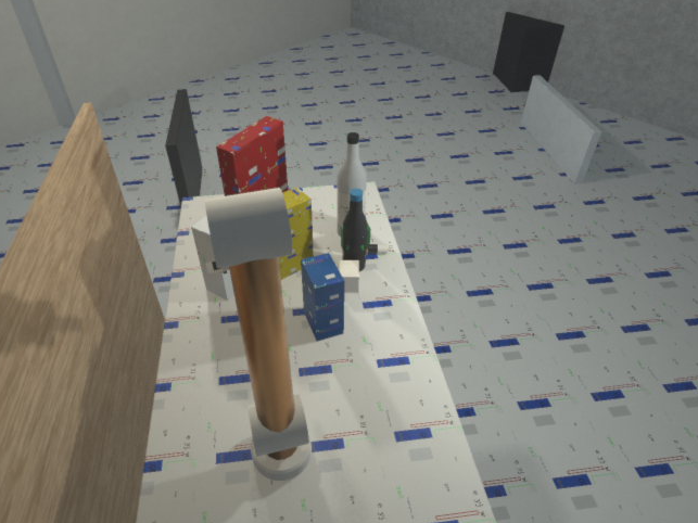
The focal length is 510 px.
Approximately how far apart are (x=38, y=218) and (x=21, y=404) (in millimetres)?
350

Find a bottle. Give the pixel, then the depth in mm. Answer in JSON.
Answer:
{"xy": [355, 230], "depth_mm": 1211}

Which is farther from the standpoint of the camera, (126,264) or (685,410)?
(685,410)

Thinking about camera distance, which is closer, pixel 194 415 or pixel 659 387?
pixel 194 415

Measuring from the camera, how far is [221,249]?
57.3 cm

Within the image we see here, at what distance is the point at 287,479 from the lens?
0.906m

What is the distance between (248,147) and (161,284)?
1381 mm

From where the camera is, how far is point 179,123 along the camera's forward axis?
2.461 metres

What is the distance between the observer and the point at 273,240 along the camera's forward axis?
587 millimetres

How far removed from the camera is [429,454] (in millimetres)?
957

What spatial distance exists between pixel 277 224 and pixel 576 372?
1.840 m

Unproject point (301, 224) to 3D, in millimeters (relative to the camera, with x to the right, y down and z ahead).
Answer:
(-115, -90, 1211)

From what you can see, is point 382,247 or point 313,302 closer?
point 313,302

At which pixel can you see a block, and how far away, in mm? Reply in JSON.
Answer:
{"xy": [350, 275], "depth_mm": 1222}

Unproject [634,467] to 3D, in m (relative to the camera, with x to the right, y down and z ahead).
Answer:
(0.962, 0.695, 1.789)

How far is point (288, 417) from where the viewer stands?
83.1cm

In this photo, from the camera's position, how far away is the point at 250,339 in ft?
2.299

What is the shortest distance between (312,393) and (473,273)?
1584 mm

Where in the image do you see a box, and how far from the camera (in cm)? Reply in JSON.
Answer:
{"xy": [322, 296], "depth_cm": 104.9}

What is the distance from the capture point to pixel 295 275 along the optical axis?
4.250ft
